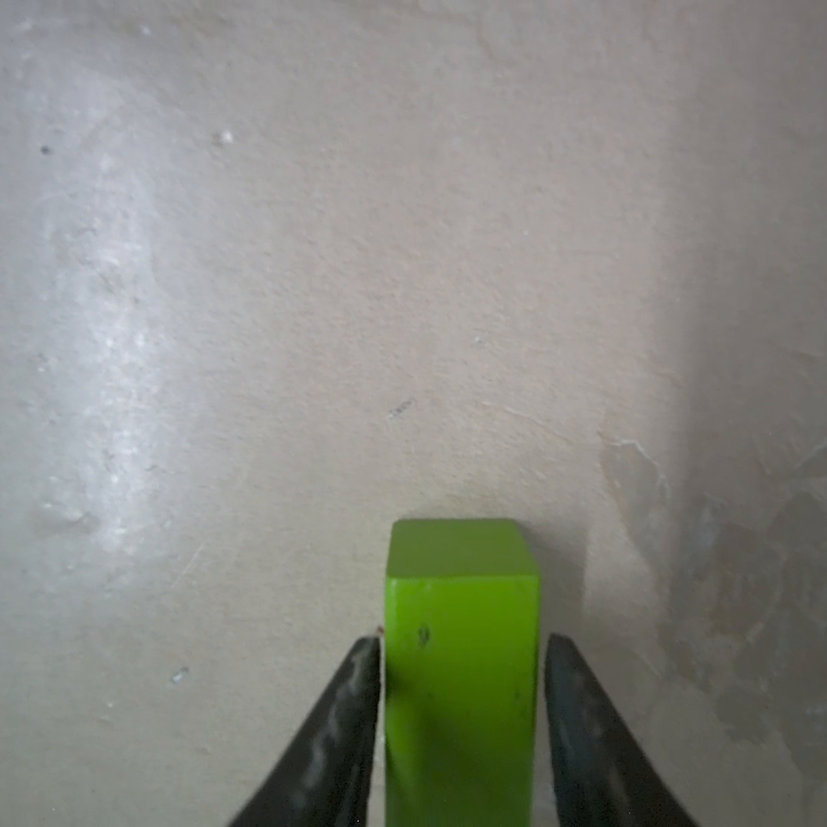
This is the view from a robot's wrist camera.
Operator: Figure out the distance from the fingertips to the green brick at 464,575.
Robot: 2.3 cm from the fingertips.
